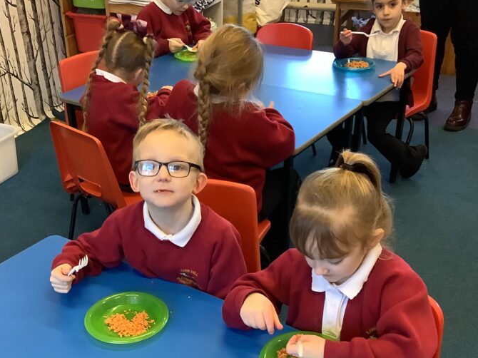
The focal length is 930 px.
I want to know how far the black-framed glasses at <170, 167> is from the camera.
Approx. 2.02 m

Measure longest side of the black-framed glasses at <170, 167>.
Approx. 0.15 m

